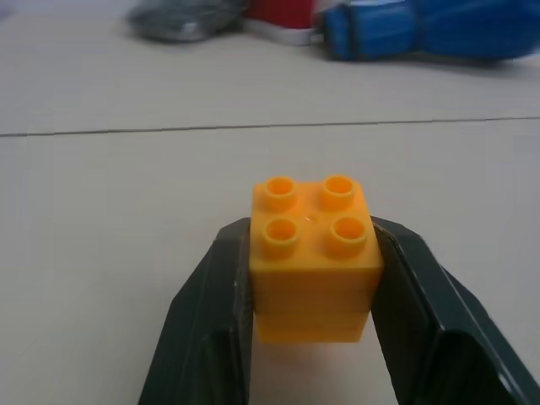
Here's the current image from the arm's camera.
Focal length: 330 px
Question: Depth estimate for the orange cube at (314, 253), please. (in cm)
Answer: approximately 7.7 centimetres

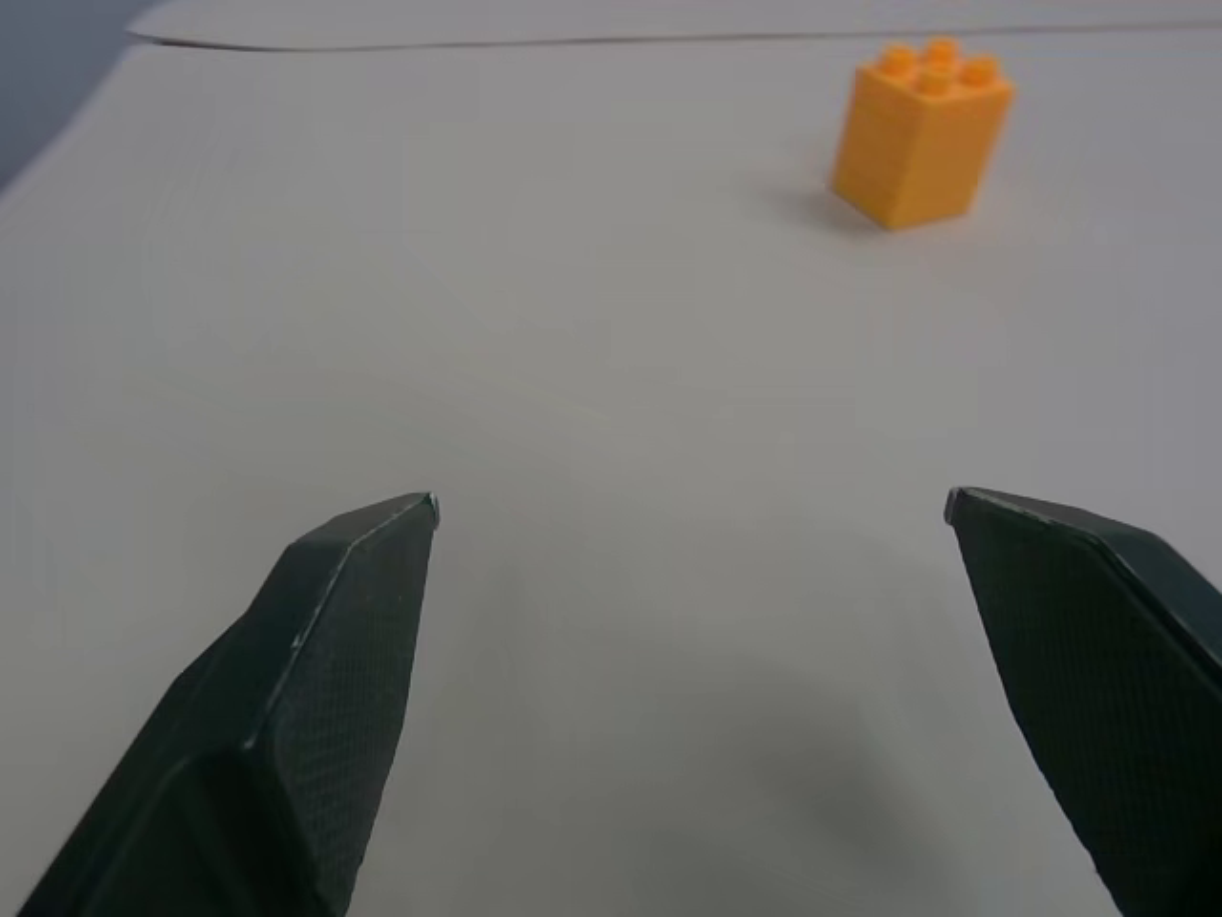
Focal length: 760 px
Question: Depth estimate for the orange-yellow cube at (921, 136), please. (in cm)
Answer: approximately 18.9 centimetres

